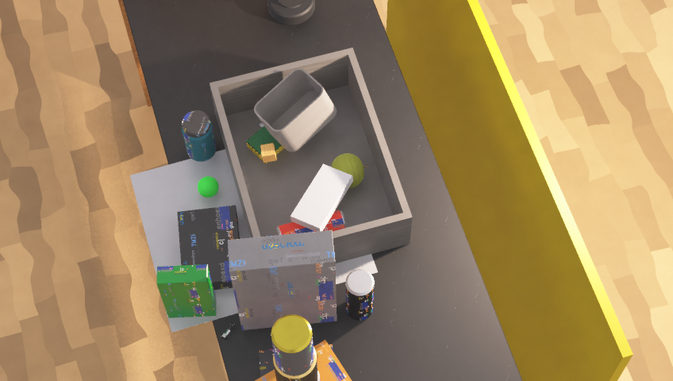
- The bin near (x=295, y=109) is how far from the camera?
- About 8.3 feet
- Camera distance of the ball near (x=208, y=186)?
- About 8.1 feet
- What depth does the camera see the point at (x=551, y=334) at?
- About 8.8 feet
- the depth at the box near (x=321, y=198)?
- About 7.9 feet
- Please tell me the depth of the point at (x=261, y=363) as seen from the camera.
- About 7.7 feet
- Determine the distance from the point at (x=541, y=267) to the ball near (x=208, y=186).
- About 2.4 feet
